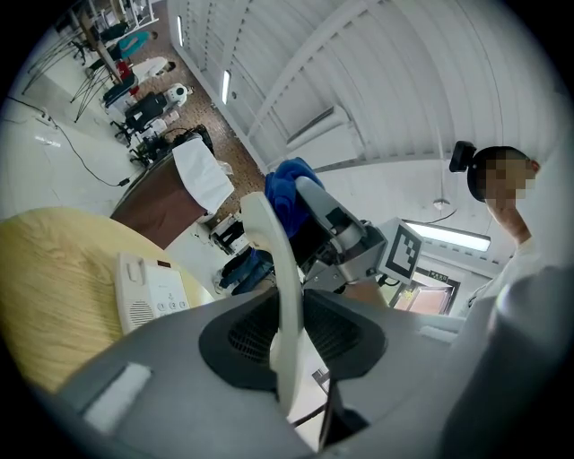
Q1. For this image, determine the depth of the surface at (217, 147). (in centimeters) No need to be exact. Leave out the unit.
A1. 344

Q2. What distance is there between the curved white plastic handset at (287, 283) and the surface at (194, 136)? (in centimeters) No need to be exact. Leave out the unit.
A2. 154

Q3. How far does the curved white plastic handset at (287, 283) lie from the point of view of this shot? (in centimeters) No need to be exact. Leave out the unit.
A3. 10

Q4. If I drew a straight line from the surface at (217, 147) to the surface at (217, 218), how long would it be? (in centimeters) No need to be exact. Leave out the unit.
A4. 214

Q5. How much extra depth does the surface at (217, 218) have over the surface at (346, 194)? (in centimeters) No need to be exact. Leave out the unit.
A5. 102

Q6. the depth at the surface at (194, 136)? (in centimeters) No need to be exact. Leave out the unit.
A6. 99

Q7. Assess if the surface at (223, 242) is at a larger distance from the camera than the surface at (282, 278).
A7. Yes

Q8. So how far away from us is the surface at (369, 194) in this picture? (in centimeters) No need to be exact. Leave out the unit.
A8. 224

